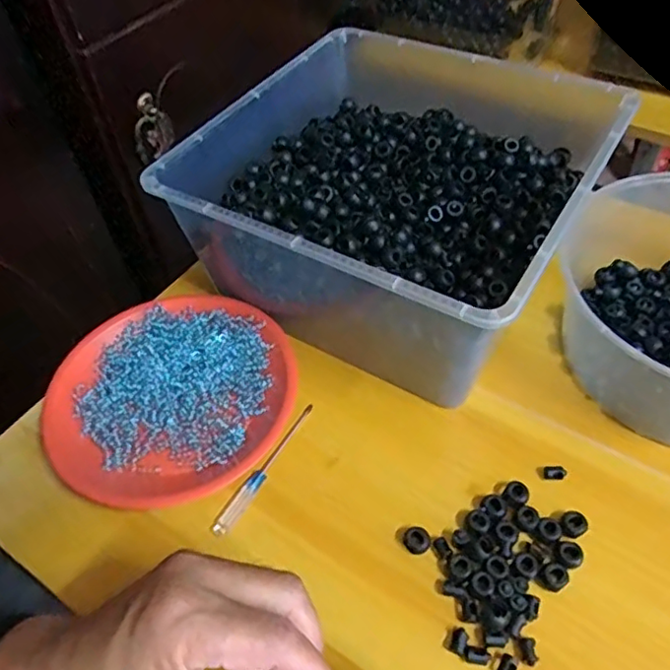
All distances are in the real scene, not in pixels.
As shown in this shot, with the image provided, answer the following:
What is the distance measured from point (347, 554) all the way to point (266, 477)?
8.1cm

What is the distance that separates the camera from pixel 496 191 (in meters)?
0.503

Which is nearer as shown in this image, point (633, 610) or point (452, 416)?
point (633, 610)

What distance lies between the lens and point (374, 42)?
1.882 ft

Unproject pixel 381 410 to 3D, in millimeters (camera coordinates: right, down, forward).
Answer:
(37, 60, 466)

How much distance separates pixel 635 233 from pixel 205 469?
435mm

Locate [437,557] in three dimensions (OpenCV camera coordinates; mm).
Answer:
(69, 150, 392)

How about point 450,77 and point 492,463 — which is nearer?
point 492,463

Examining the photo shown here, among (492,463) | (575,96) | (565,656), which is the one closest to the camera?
(565,656)

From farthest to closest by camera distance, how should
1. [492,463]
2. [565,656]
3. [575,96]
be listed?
[575,96] → [492,463] → [565,656]

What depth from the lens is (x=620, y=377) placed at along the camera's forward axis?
45.2 centimetres

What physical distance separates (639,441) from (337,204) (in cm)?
30.1

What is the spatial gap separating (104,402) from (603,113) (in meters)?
0.482

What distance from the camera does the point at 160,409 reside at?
18.49 inches

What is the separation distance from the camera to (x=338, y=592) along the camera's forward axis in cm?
38.7

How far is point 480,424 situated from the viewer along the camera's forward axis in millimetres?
452

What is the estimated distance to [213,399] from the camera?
0.475 meters

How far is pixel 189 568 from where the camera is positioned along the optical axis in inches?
10.15

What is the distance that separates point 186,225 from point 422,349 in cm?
21.2

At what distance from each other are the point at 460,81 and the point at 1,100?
411 millimetres

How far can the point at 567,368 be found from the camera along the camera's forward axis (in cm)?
47.9

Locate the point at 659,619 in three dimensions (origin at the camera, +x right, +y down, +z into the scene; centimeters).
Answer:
(20.4, 17.8, 36.5)

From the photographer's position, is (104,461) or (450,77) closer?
(104,461)
